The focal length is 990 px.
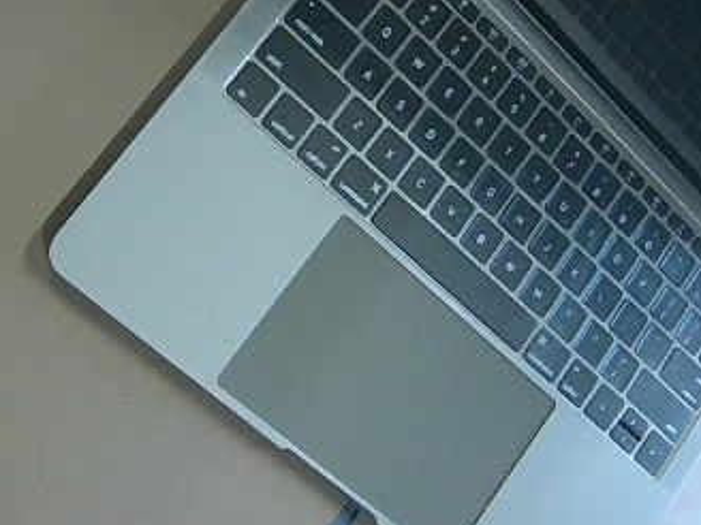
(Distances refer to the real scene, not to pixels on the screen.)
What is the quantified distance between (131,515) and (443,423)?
0.138 m

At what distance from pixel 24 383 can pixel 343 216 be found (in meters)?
0.141

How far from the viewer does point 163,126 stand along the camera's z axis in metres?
0.373

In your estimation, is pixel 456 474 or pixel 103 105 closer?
pixel 103 105

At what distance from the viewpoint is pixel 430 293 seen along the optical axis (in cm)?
43.0

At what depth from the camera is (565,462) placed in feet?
1.539

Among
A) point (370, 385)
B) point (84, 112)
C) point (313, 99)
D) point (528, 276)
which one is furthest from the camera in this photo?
point (528, 276)

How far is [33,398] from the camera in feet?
1.198

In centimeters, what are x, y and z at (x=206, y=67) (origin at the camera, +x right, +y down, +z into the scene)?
(-5.6, -7.6, 37.7)

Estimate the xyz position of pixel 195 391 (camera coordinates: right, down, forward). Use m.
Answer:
(-0.061, 0.051, 0.393)

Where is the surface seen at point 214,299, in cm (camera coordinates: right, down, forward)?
(-5.3, 1.5, 38.9)

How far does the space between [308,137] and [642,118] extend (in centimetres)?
16.2

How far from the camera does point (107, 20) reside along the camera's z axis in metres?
0.360

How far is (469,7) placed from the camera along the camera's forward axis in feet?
1.388

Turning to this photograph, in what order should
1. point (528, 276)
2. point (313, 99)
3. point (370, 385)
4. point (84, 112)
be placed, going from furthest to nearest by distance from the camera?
point (528, 276)
point (370, 385)
point (313, 99)
point (84, 112)

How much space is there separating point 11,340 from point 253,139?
0.120 meters

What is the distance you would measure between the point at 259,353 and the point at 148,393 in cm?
4.7

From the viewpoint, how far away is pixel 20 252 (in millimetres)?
357

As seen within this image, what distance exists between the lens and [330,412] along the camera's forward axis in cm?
41.7

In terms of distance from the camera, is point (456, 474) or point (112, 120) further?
point (456, 474)

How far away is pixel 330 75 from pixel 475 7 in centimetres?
7.4

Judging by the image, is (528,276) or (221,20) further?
(528,276)

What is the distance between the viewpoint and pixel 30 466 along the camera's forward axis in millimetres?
368
